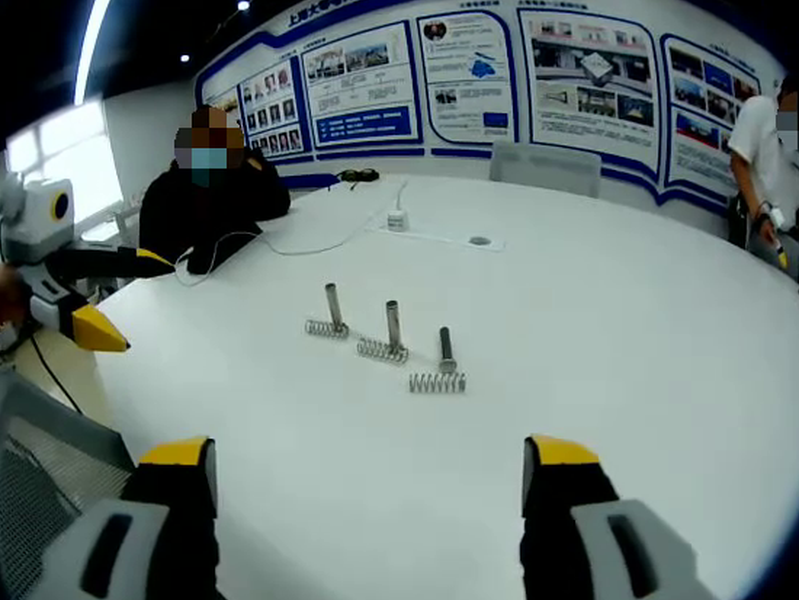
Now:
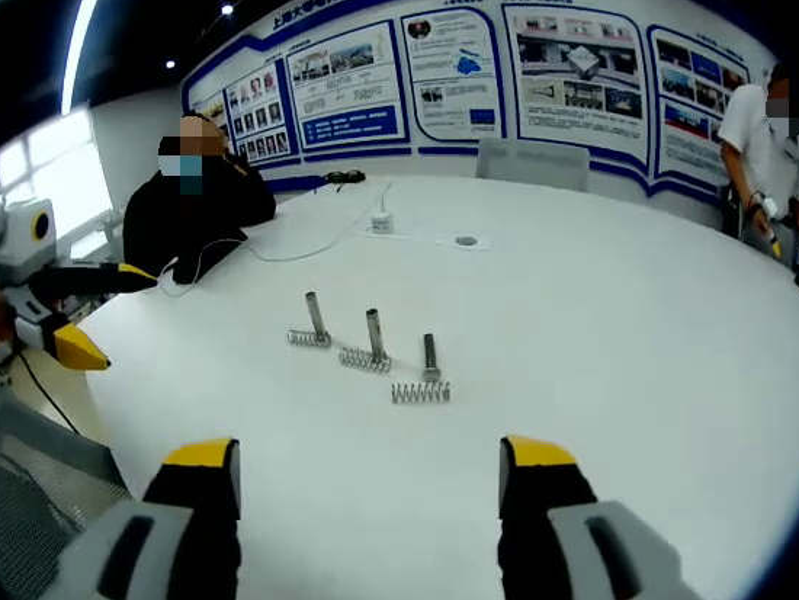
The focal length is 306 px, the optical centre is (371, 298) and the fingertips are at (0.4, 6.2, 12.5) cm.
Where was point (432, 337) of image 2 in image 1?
[447, 330]
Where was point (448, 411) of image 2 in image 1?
[464, 403]
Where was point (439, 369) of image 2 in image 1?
[455, 361]
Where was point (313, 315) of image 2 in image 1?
[331, 307]
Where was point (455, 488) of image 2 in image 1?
[471, 480]
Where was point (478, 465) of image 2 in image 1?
[494, 458]
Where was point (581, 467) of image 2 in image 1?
[603, 465]
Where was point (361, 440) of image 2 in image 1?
[377, 429]
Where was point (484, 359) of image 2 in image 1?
[498, 354]
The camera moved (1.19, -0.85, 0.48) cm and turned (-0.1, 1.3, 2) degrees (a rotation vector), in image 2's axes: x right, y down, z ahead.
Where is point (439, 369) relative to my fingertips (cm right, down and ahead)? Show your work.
In image 1: (455, 361)
Lens distortion: too large to triangulate
Estimated depth ≈ 26.9 cm
Right of the camera ≈ 6.2 cm
Down from the camera ≈ 6.5 cm
From the fingertips = (right, down, depth) - fingertips = (6.2, 6.5, 26.9) - (0.4, 6.2, 12.5) = (5.8, 0.3, 14.4) cm
If I closed now, would that point be between the fingertips? no
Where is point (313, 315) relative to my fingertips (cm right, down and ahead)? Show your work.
In image 1: (331, 307)
Lens distortion: too large to triangulate
Estimated depth ≈ 33.3 cm
Right of the camera = (x - centre x) * depth / focal length = (313 - 371) * 33.3 / 306 = -6.3 cm
Down from the camera = (y - centre y) * depth / focal length = (315 - 298) * 33.3 / 306 = 1.8 cm
From the fingertips = (right, down, depth) - fingertips = (-6.3, 1.8, 33.3) - (0.4, 6.2, 12.5) = (-6.7, -4.4, 20.8) cm
If I closed now, would that point be between the fingertips? no
